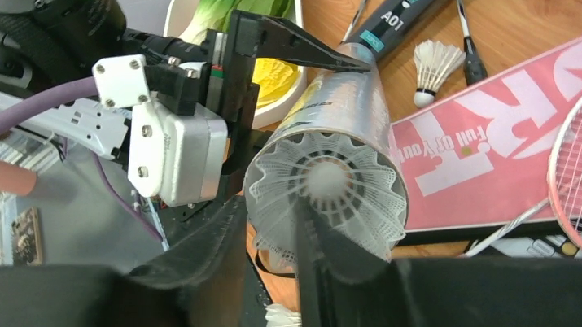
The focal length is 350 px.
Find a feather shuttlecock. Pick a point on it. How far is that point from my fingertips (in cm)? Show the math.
Where the fingertips would meet: pixel (257, 202), depth ≈ 14.9 cm
Feather shuttlecock: pixel (439, 58), depth ≈ 45.5 cm
Ahead = object depth - fingertip depth = 45.5 - 14.9 = 30.6 cm
Right of the fingertips ≈ 22.6 cm
Down from the fingertips ≈ -15.1 cm
Total distance = √(ahead² + right² + down²) = √(30.6² + 22.6² + (-15.1)²) = 40.9 cm
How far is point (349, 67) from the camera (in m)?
0.245
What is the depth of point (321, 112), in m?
0.155
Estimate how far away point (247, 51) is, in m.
0.185
